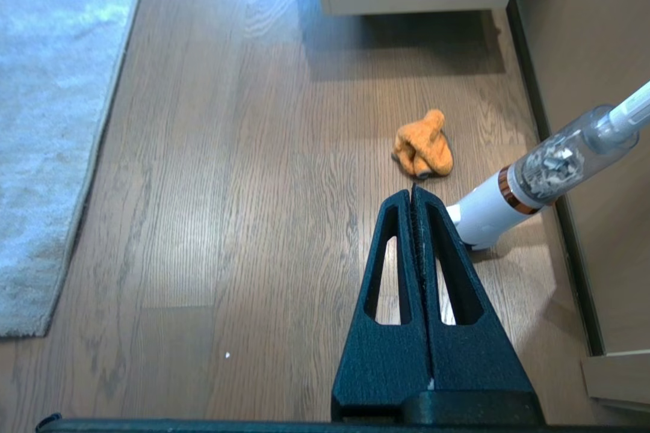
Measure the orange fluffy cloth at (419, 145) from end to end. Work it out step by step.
True span ≈ 10.7 cm
Edges: (392, 151), (447, 140)
Apparent span = sqrt((447 - 392)^2 + (151 - 140)^2) = 56 px
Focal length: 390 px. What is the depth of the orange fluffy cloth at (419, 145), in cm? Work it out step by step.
Depth = focal length * true span / apparent span = 390 * 10.7 / 56 = 74.5 cm
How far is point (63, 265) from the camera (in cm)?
69.4
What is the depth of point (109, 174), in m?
0.775
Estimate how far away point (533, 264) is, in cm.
69.9
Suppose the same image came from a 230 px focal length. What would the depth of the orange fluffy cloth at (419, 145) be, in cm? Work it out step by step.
Depth = focal length * true span / apparent span = 230 * 10.7 / 56 = 43.9 cm
